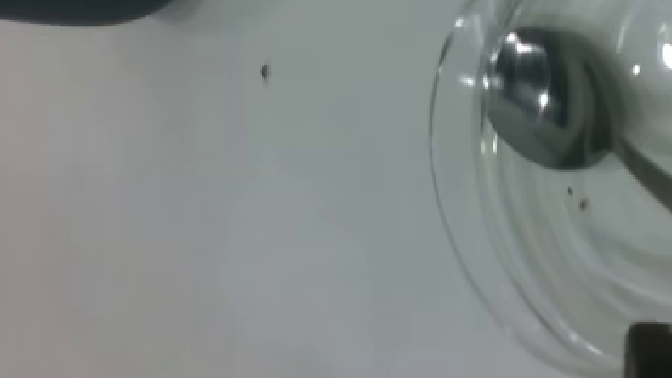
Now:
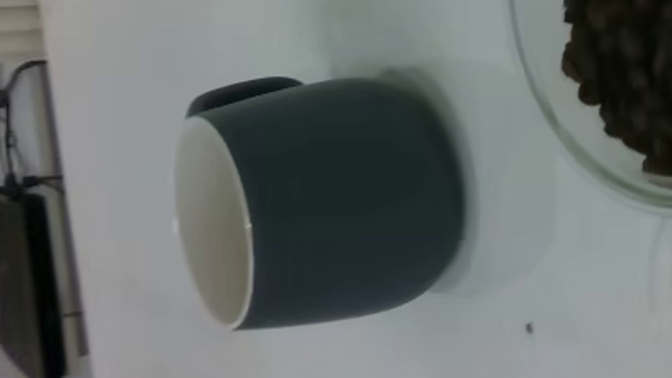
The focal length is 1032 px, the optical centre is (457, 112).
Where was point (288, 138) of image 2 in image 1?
out of view
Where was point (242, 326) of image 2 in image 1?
out of view
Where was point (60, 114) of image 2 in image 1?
out of view
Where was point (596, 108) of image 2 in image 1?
out of view
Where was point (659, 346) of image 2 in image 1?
[408, 105]
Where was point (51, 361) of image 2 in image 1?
out of view
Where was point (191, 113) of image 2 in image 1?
out of view
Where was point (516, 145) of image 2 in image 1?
out of view
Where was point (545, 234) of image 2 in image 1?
out of view
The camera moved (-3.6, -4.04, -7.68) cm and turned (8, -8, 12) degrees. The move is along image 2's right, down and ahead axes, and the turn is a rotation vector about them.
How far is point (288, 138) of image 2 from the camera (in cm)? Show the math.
Same point in image 1: out of view, so can't triangulate
Estimated depth: about 35.4 cm
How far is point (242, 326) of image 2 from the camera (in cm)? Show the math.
Same point in image 1: out of view, so can't triangulate
Estimated depth: about 35.9 cm
